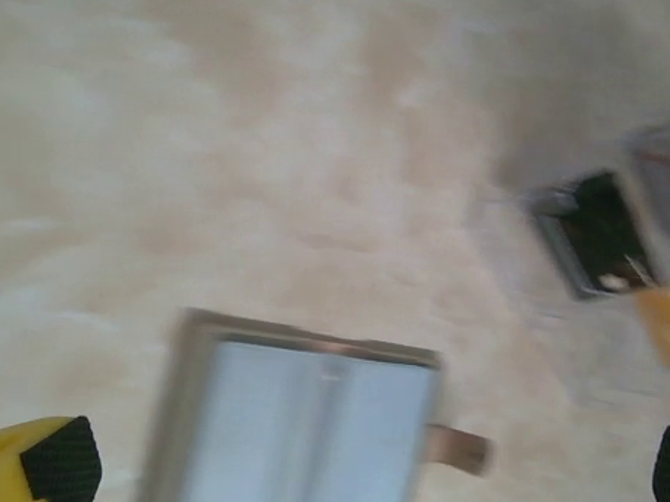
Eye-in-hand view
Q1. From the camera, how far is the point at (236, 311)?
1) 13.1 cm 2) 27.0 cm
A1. 2

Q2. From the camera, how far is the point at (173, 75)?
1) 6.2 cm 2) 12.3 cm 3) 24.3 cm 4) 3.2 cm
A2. 3

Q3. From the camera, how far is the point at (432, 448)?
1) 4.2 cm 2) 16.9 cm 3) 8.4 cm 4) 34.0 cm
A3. 4

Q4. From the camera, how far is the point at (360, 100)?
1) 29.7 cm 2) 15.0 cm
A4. 1

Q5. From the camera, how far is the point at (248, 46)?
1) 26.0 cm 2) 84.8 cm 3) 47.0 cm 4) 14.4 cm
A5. 1

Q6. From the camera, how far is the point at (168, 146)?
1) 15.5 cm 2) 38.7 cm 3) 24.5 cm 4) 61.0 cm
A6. 3

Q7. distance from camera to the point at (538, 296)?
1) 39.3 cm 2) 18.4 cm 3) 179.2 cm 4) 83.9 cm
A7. 1

